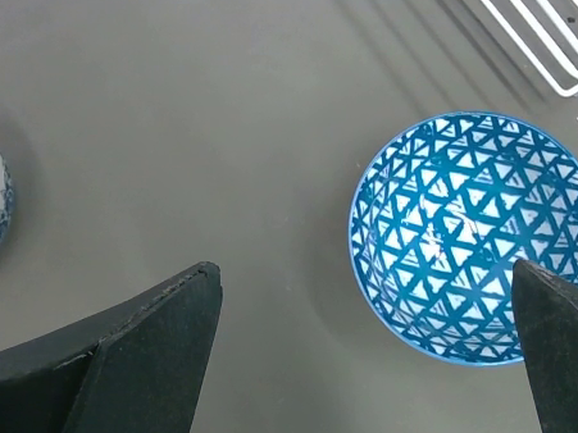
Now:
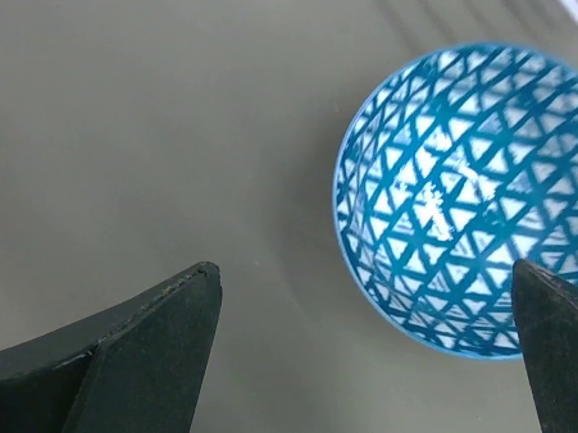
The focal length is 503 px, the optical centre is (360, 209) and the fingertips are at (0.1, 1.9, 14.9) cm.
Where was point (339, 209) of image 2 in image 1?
[353, 239]
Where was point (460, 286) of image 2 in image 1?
[458, 311]
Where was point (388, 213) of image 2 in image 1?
[398, 248]
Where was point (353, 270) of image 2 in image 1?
[362, 288]
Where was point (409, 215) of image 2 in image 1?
[416, 251]
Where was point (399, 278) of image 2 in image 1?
[404, 301]
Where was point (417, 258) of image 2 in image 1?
[421, 286]
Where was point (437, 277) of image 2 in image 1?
[438, 303]
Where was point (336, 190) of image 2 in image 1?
[351, 223]
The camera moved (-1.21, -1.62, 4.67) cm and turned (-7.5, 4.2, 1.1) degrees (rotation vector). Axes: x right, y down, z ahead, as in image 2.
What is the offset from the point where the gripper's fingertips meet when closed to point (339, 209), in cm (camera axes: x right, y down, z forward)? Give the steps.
Same point in image 1: (353, 239)
Lens distortion: small
Corrected for the turn = (353, 239) rotated by (7.5, -4.2, -1.1) degrees = (316, 174)
Shift in y = 174 − 209 = -35 px
Pixels from centre = 174 − 209 = -35 px
Depth = (focal length × move down − pixels from centre × move ahead) / shift = (503 × (-1.62) − (-35) × 4.67) / (-35) = (-814.86 − (-163.45)) / (-35) = -651.41 / (-35) = 18.6 cm
Right of the camera = (x − centre x) × depth / focal length = (339 − 360) × 18.6 / 503 = -0.8 cm
Down from the camera = (y − centre y) × depth / focal length = (209 − 209) × 18.6 / 503 = 0.0 cm
Offset = (right, down, depth) − fingertips = (-0.8, 0.0, 18.6) − (0.1, 1.9, 14.9) = (-0.9, -1.9, 3.7) cm
Is that point where the fingertips would close? no
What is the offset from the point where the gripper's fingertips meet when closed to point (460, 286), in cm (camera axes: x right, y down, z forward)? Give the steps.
Same point in image 1: (458, 311)
Lens distortion: small
Corrected for the turn = (458, 311) rotated by (7.5, -4.2, -1.1) degrees = (420, 242)
Shift in y = 242 − 286 = -44 px
Pixels from centre = 242 − 209 = 33 px
Depth = (focal length × move down − pixels from centre × move ahead) / shift = (503 × (-1.62) − 33 × 4.67) / (-44) = (-814.86 − 154.11) / (-44) = -968.97 / (-44) = 22.0 cm
Right of the camera = (x − centre x) × depth / focal length = (460 − 360) × 22.0 / 503 = 4.4 cm
Down from the camera = (y − centre y) × depth / focal length = (286 − 209) × 22.0 / 503 = 3.4 cm
Offset = (right, down, depth) − fingertips = (4.4, 3.4, 22.0) − (0.1, 1.9, 14.9) = (4.3, 1.5, 7.1) cm
Is that point where the fingertips would close? no
